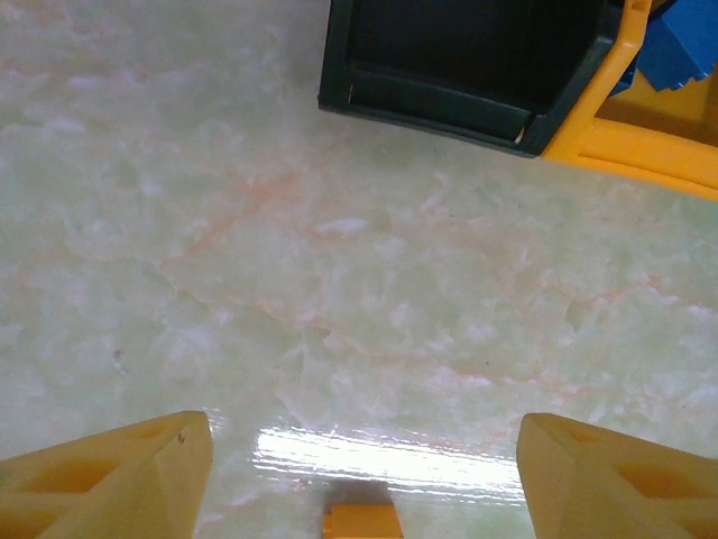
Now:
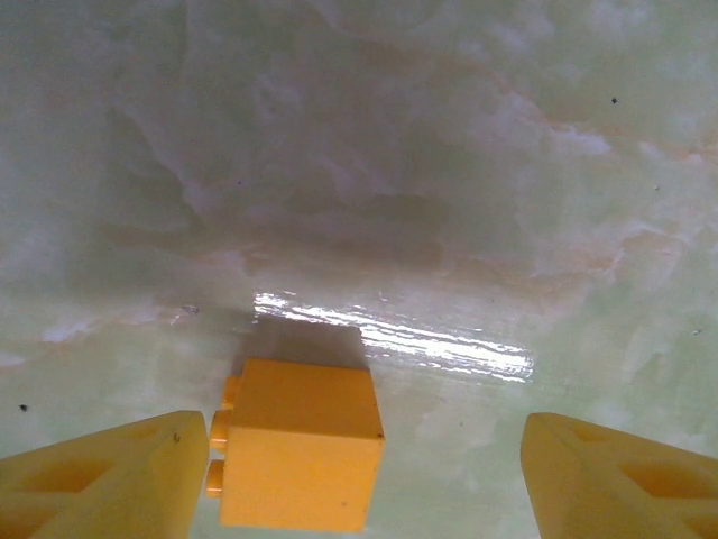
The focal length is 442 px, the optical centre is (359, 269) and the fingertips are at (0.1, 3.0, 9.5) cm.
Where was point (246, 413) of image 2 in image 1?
[340, 532]
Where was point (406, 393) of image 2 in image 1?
[414, 515]
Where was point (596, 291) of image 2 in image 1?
[502, 448]
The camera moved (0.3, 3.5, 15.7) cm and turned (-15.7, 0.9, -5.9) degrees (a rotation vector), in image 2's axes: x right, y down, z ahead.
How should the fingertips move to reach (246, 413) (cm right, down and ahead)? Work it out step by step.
Match in image 1: (340, 532)
Lens distortion: small
Without the rotation = (340, 532) rotated by (15.7, -0.9, 5.9) degrees = (317, 385)
Disparity in x = 317 − 246 = 71 px
Pixels from centre = 317 − 359 = -42 px
Depth = (focal length × move right − pixels from centre × move ahead) ÷ disparity = (442 × 0.3 − (-42) × 15.7) ÷ 71 = (132.6 − (-659.4)) ÷ 71 = 792 ÷ 71 = 11.2 cm
Right of the camera = (x − centre x) × depth ÷ focal length = (246 − 359) × 11.2 ÷ 442 = -2.9 cm
Down from the camera = (y − centre y) × depth ÷ focal length = (413 − 269) × 11.2 ÷ 442 = 3.6 cm
Offset = (right, down, depth) − fingertips = (-2.9, 3.6, 11.2) − (0.1, 3.0, 9.5) = (-3.0, 0.6, 1.7) cm
Between the fingers? maybe
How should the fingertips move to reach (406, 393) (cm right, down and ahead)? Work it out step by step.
Match in image 1: (414, 515)
Lens distortion: small, but the point shifts too little to triangulate reliably
Depth ≈ 14.2 cm
Right of the camera = (x − centre x) × depth ÷ focal length = (406 − 359) × 14.2 ÷ 442 = 1.5 cm
Down from the camera = (y − centre y) × depth ÷ focal length = (393 − 269) × 14.2 ÷ 442 = 4.0 cm
Offset = (right, down, depth) − fingertips = (1.5, 4.0, 14.2) − (0.1, 3.0, 9.5) = (1.4, 1.0, 4.7) cm
Between the fingers? no
